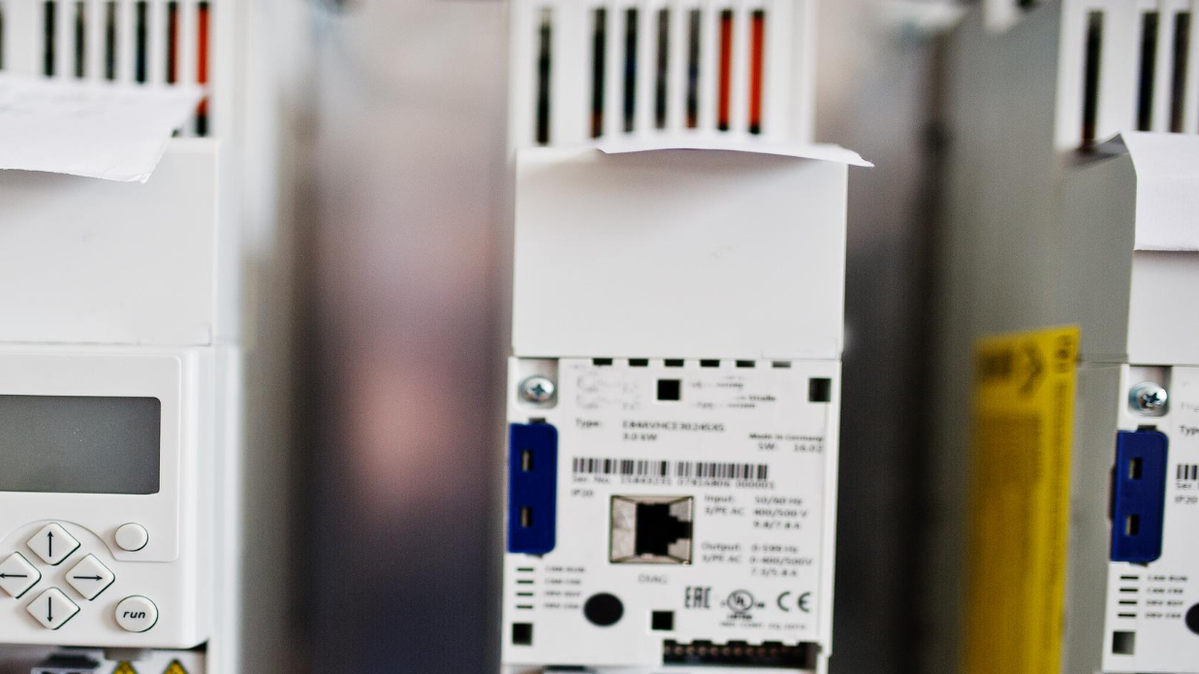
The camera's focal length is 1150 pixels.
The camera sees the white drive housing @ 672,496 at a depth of 24.5 cm.
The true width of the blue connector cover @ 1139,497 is 1.1 cm.
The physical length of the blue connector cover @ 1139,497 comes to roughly 2.8 cm.
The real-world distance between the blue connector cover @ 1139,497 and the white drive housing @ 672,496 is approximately 10.0 cm.
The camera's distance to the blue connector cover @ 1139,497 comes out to 24.6 cm.
